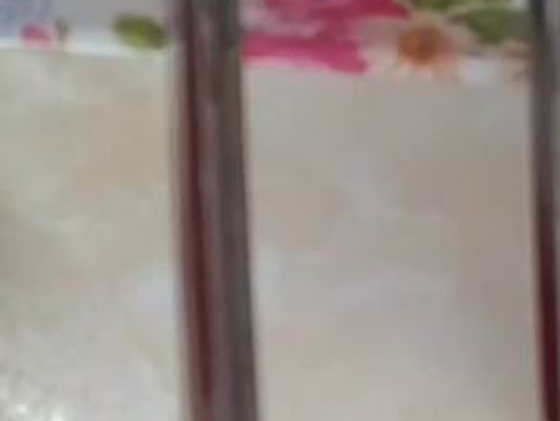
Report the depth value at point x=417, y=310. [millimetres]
137 millimetres

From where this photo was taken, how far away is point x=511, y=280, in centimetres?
13.3 centimetres

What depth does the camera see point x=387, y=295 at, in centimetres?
13.7 centimetres

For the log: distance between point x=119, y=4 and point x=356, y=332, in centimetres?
5.6 centimetres

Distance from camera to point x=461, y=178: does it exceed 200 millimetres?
no

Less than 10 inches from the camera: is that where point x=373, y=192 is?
yes

